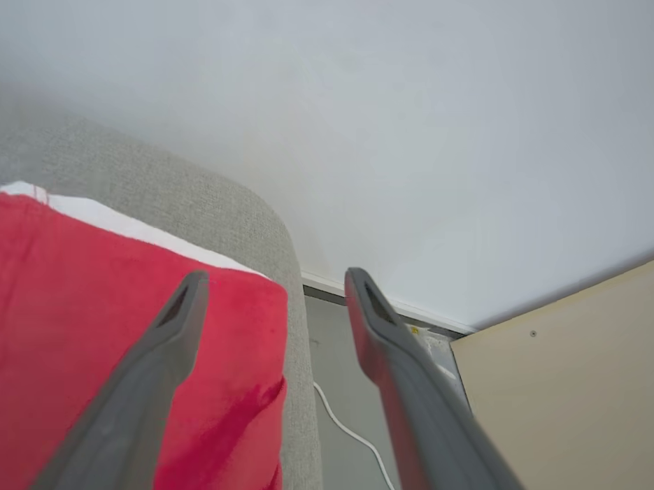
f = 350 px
Q: is the garment at 51,342 nearer to camera compared to the surface at 91,41
A: Yes.
Q: Please estimate how far the surface at 8,367 lies from the garment at 51,342.
A: 1.7cm.
Q: Which is closer to where the photo was taken from, the surface at 50,166 or the pale wall at 400,98?
A: The surface at 50,166.
Q: For this image, is the camera closer to the surface at 629,22 or not, when compared with the surface at 441,179?
A: Yes.
Q: Estimate depth: the surface at 8,367.
A: 10.9cm.
Q: Please estimate how far the pale wall at 400,98 lies from the surface at 91,41.
A: 33.4cm.
Q: How far would I have to move to get from the surface at 344,17 to the surface at 629,22 in a straight line?
A: 28.8cm.
